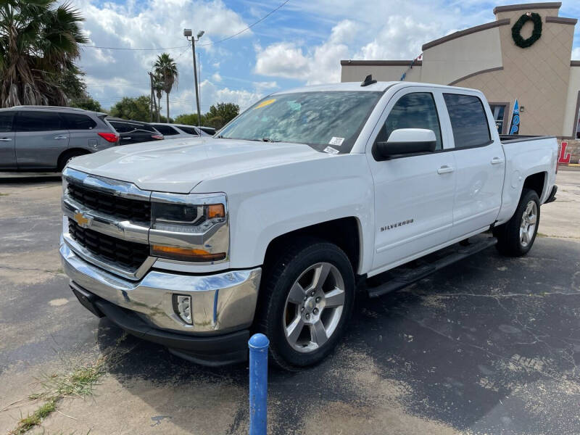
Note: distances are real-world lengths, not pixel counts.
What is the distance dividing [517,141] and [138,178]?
424 centimetres

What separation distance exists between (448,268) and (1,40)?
50.9ft

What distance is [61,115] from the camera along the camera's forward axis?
10867 millimetres

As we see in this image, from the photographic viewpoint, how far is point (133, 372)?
9.34 feet

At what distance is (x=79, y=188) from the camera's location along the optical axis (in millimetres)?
2803

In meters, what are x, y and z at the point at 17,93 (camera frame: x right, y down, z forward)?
(-8.93, -4.04, 14.38)

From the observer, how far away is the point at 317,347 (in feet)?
9.52

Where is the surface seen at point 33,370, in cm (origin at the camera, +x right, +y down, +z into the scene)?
(-167, 99, 286)

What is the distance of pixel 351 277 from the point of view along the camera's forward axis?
3.05 m

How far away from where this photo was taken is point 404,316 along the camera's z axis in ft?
12.3

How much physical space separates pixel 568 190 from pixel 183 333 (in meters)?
13.1

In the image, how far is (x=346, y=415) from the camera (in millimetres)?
2480

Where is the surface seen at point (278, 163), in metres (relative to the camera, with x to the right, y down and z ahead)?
(-0.07, -0.32, 2.59)

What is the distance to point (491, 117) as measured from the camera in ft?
15.0

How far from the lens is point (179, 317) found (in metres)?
2.31

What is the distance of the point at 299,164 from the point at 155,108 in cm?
6076

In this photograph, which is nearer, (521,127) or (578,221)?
(578,221)

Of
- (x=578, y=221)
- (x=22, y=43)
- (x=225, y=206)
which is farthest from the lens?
(x=22, y=43)

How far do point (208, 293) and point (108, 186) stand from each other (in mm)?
846

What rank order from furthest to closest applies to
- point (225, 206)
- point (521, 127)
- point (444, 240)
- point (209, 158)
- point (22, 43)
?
1. point (521, 127)
2. point (22, 43)
3. point (444, 240)
4. point (209, 158)
5. point (225, 206)

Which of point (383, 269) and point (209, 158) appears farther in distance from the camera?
point (383, 269)

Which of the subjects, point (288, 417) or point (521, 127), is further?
point (521, 127)

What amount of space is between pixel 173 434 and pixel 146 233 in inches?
41.7
